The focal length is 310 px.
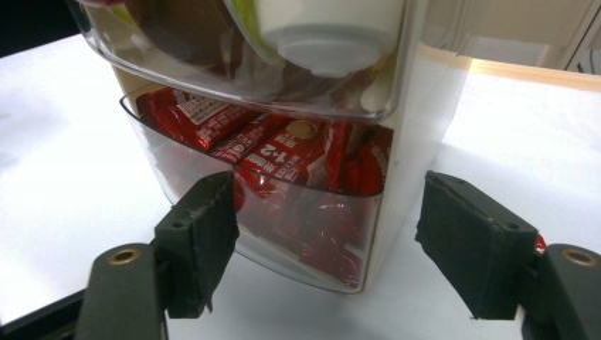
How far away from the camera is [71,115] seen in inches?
11.40

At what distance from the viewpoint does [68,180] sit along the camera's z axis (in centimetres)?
22.0

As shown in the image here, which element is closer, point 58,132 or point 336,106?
point 336,106

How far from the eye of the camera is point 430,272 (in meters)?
0.155

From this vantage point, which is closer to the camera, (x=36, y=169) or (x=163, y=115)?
(x=163, y=115)

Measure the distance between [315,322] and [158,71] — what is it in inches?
4.75

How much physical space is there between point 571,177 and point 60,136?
1.287 feet

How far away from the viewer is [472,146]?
0.748 ft

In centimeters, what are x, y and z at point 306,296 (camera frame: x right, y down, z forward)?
(0.3, 6.1, 14.8)

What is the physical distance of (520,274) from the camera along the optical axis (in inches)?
2.62

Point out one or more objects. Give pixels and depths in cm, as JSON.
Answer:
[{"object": "white cup", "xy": [322, 36], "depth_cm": 6.7}]

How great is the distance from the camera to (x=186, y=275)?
0.221 feet

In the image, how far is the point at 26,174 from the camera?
0.227 m

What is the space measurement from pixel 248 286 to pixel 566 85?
1.139ft

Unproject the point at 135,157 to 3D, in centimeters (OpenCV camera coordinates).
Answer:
(-12.7, -0.9, 23.7)

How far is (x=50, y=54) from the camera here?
41.1cm

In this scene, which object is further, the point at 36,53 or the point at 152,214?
the point at 36,53
